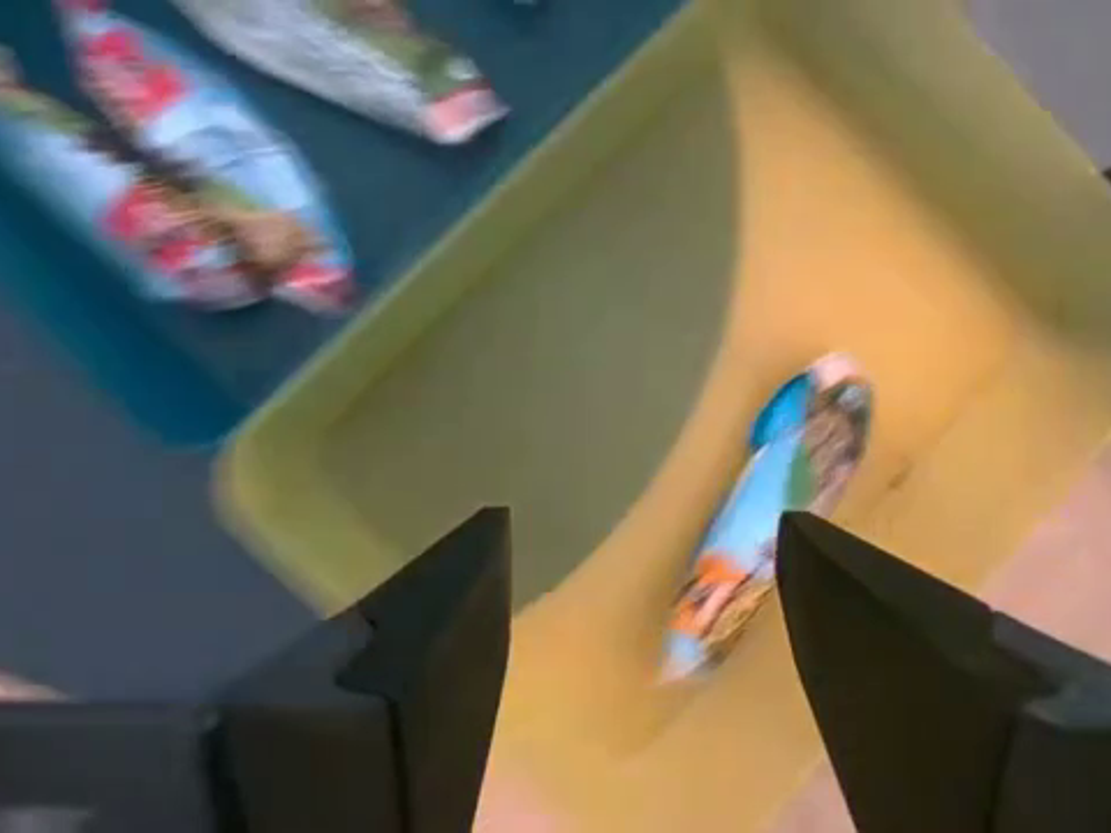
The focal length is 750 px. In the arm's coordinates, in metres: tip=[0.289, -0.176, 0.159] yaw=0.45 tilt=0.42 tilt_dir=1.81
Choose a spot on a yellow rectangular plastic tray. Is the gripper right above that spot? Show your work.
Yellow rectangular plastic tray: pixel (813, 193)
Going straight down, the gripper lands at: (555, 482)
Offset right in the picture ~ 0.105 m
Offset up in the picture ~ 0.116 m
Picture right, in the arm's axes = (cos(yaw), sin(yaw)) = (cos(0.45), sin(0.45)) = (0.900, 0.435)
Picture up, in the arm's axes = (-sin(yaw), cos(yaw)) = (-0.435, 0.900)
Move = offset right * picture right + offset up * picture up = 0.105 * (0.900, 0.435) + 0.116 * (-0.435, 0.900) = (0.044, 0.150) m
Target = tip + move = (0.289, -0.176) + (0.044, 0.150) = (0.333, -0.026) m
Length of the move = sqrt(0.044**2 + 0.150**2) = 0.156 m
Lined up (within 0.02 m)? 0.156 >= 0.02, so no
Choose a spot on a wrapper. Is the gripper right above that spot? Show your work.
Wrapper: pixel (808, 438)
Going straight down, the gripper lands at: (555, 482)
Offset right in the picture ~ 0.093 m
Offset up in the picture ~ 0.016 m
Picture right, in the arm's axes = (cos(yaw), sin(yaw)) = (cos(0.45), sin(0.45)) = (0.900, 0.435)
Picture up, in the arm's axes = (-sin(yaw), cos(yaw)) = (-0.435, 0.900)
Move = offset right * picture right + offset up * picture up = 0.093 * (0.900, 0.435) + 0.016 * (-0.435, 0.900) = (0.077, 0.055) m
Target = tip + move = (0.289, -0.176) + (0.077, 0.055) = (0.366, -0.121) m
Length of the move = sqrt(0.077**2 + 0.055**2) = 0.095 m
Lined up (within 0.02 m)? 0.095 >= 0.02, so no
